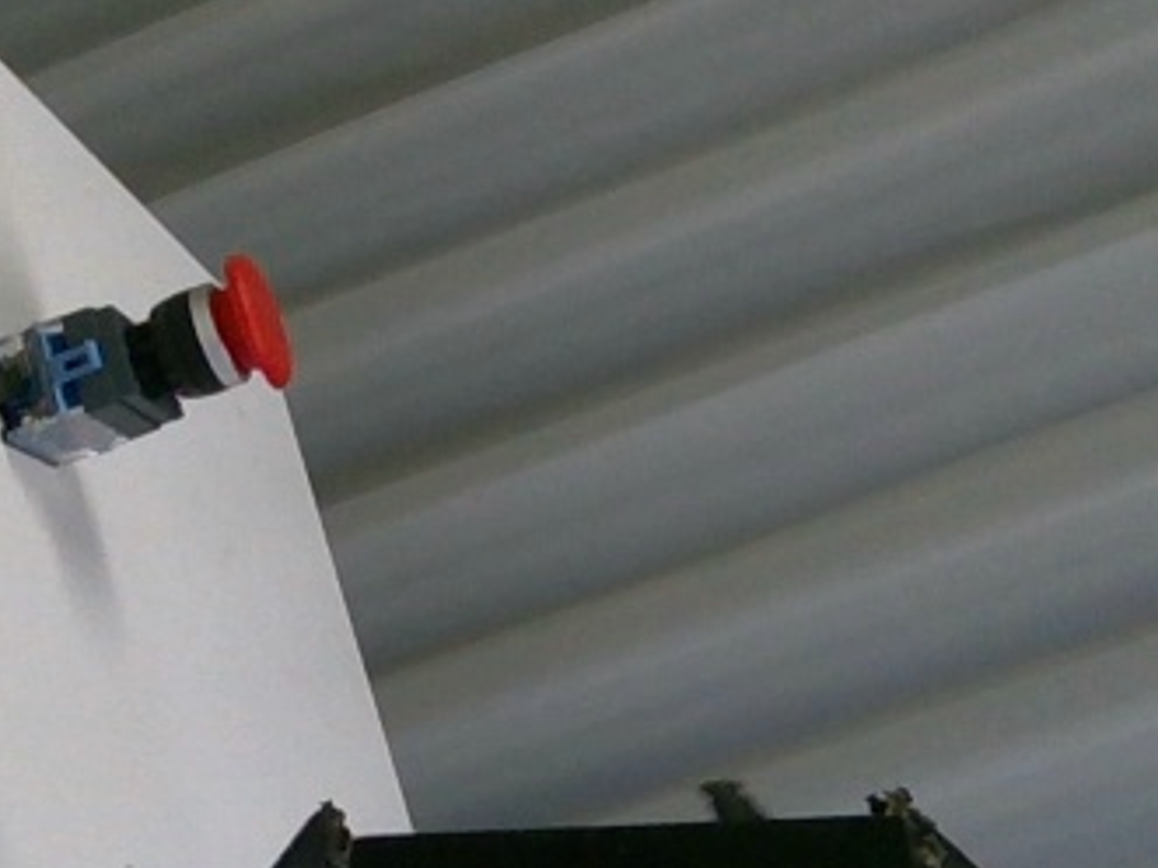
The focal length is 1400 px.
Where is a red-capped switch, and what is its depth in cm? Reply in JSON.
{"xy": [92, 379], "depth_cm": 35.1}
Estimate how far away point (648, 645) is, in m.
0.852
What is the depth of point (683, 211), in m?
0.868
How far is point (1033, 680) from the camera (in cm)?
83.8
